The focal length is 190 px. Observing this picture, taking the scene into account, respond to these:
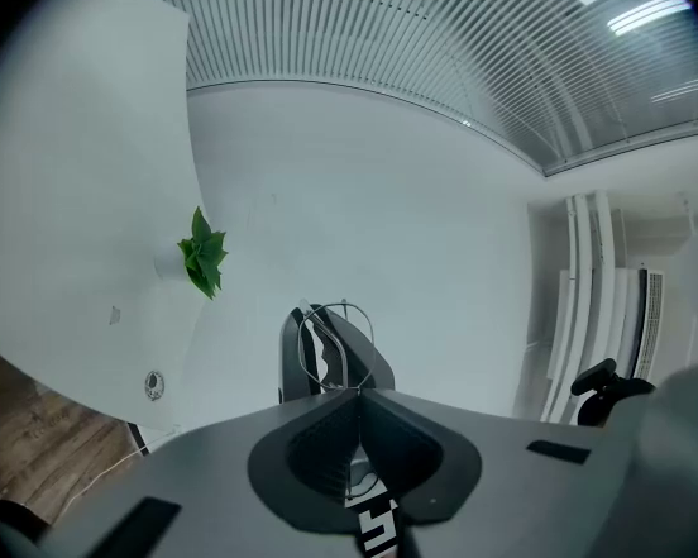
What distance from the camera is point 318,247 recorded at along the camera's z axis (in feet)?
2.23

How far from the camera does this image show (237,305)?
59.5 centimetres

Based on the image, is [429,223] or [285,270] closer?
[285,270]

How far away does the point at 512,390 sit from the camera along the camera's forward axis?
3.314ft

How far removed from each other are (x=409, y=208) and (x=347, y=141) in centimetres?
36.2

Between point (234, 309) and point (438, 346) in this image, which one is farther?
point (438, 346)

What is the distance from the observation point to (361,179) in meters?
0.70

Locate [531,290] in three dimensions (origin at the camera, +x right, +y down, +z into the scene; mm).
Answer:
(1329, 61, 1044)

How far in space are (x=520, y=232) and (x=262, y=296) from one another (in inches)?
60.57

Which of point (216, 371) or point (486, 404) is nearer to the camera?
point (216, 371)

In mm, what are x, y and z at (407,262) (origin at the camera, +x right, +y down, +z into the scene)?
(243, -71, 769)

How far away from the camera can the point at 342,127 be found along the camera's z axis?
0.58m

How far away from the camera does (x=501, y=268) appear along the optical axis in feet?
3.08

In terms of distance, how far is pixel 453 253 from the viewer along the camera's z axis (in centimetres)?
83.4

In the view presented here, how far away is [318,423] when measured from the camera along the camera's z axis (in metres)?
0.07

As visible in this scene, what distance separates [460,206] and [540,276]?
1.02 metres

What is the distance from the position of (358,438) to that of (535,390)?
6.823 feet

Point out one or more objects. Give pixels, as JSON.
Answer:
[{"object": "glasses", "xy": [336, 344]}]
